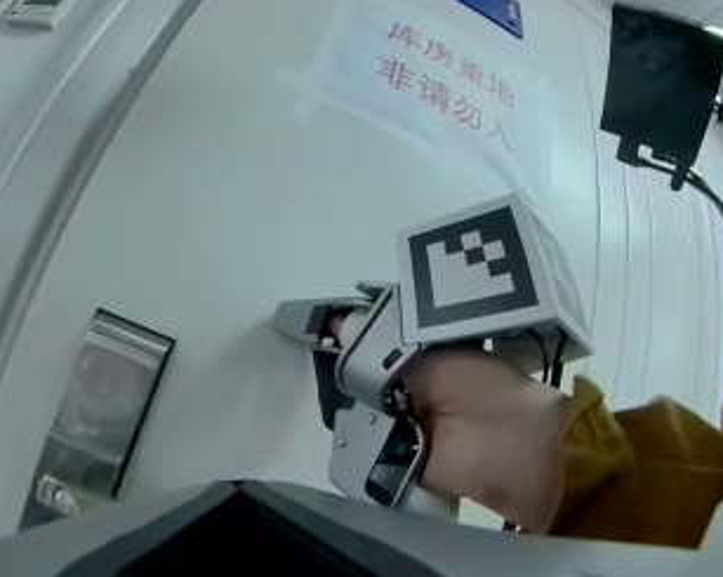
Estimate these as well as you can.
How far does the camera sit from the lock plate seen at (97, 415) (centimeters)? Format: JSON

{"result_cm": 20.5}

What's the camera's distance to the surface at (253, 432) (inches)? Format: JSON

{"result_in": 10.4}

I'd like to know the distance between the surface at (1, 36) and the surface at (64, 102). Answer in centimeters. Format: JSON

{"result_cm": 21.0}

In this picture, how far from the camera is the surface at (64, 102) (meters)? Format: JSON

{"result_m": 0.251}

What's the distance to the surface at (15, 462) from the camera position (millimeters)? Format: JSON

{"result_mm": 172}

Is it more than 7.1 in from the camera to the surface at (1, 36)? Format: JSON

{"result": true}

